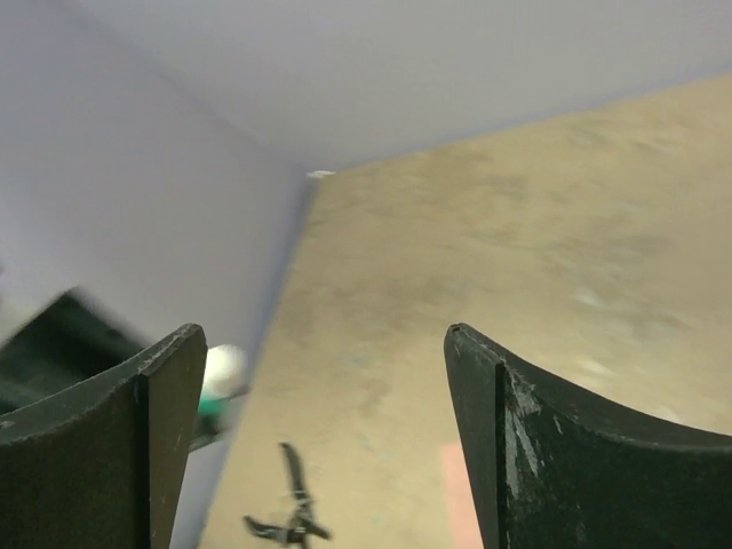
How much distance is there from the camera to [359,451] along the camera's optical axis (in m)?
0.633

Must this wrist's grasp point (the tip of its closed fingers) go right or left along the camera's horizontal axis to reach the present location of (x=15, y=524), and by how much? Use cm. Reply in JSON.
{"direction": "left", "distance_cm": 3.1}

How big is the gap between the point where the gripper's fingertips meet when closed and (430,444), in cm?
46.2

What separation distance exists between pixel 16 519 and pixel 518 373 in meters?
0.085

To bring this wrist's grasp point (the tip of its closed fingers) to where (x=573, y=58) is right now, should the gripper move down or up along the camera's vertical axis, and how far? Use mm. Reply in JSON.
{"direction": "up", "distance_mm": 265}

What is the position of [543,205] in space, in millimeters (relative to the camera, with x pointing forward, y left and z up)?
(599, -208, 81)

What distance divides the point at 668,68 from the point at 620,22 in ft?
0.253

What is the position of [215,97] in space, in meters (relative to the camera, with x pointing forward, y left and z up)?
(0.828, 0.256, 0.299)

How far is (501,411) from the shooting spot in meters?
0.103

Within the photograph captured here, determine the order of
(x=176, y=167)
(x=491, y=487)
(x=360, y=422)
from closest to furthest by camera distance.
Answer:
(x=491, y=487), (x=360, y=422), (x=176, y=167)

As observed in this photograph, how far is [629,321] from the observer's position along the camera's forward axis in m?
0.484

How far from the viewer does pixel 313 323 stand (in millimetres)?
799

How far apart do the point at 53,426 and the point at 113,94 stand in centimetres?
79.8

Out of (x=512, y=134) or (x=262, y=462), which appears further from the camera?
(x=262, y=462)

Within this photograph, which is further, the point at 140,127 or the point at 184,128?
the point at 184,128

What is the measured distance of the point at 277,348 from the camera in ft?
2.744

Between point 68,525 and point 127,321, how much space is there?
746mm

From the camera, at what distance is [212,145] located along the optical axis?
84.7cm

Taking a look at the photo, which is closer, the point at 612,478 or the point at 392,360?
the point at 612,478

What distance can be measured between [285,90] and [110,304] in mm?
423

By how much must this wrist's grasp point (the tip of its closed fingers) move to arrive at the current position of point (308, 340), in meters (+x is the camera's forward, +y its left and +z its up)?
(0.644, 0.081, -0.077)

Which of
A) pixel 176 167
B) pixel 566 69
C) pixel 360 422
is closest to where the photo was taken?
pixel 566 69

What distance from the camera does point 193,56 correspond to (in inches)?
29.28

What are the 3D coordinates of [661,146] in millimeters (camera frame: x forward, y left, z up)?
(532, -304, 131)

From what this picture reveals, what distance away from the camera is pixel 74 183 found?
690 mm

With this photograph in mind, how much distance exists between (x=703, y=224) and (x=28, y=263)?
79.3 cm

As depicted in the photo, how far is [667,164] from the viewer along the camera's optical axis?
1.709 feet
